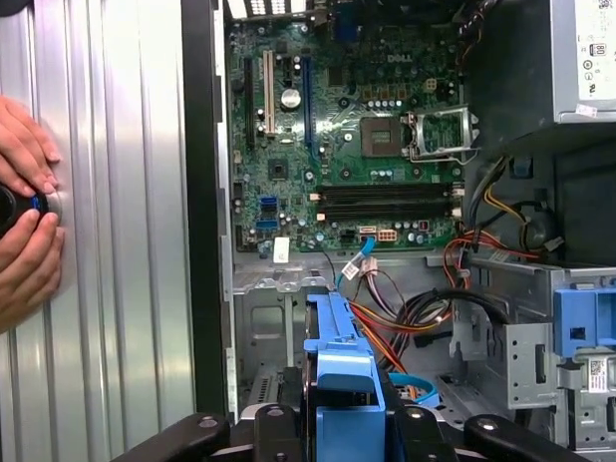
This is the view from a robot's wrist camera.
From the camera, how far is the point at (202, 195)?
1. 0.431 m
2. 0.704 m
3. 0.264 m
3
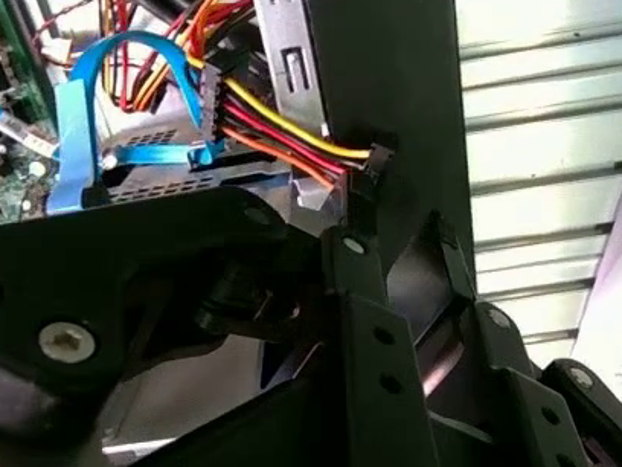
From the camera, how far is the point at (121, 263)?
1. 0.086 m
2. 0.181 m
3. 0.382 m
1
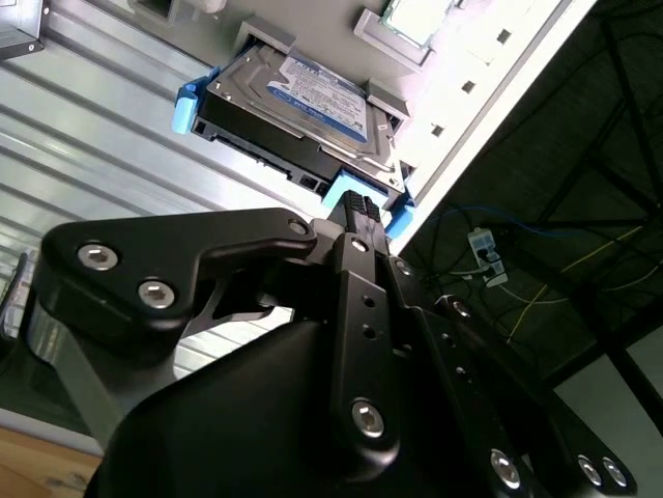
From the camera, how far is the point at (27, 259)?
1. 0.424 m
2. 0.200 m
1
